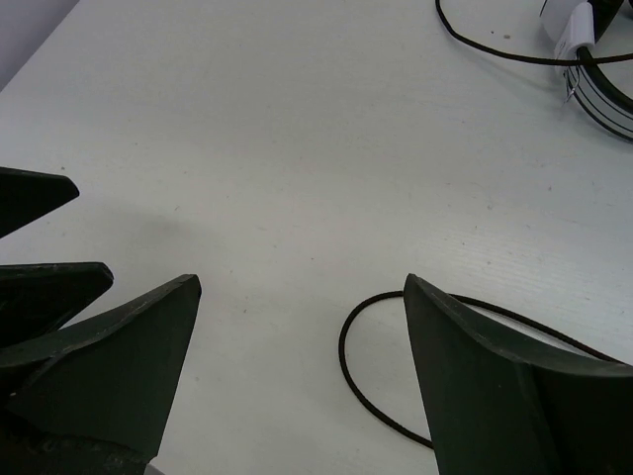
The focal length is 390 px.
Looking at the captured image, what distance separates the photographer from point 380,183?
34.9 cm

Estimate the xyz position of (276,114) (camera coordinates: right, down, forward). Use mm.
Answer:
(-44, -141, 422)

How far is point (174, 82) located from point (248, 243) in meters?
0.278

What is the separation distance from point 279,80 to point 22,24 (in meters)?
0.512

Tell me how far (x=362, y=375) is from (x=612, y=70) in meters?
0.338

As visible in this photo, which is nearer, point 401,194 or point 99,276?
point 99,276

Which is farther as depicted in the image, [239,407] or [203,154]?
[203,154]

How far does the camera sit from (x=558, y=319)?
0.865 ft

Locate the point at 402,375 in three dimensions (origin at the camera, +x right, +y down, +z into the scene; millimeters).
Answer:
(61, 94, 275)

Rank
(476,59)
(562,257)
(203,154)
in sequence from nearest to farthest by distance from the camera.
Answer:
(562,257), (476,59), (203,154)

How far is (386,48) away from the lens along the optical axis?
42.1cm

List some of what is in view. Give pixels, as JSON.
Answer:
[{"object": "cord", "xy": [343, 356]}]

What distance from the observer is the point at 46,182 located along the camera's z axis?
0.218 metres

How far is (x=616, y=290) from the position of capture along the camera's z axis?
10.29 inches

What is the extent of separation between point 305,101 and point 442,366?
1.203 ft

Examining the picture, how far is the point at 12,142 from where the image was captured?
0.538 metres

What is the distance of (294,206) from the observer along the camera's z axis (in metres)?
0.363

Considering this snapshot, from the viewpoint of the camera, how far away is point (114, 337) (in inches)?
3.46
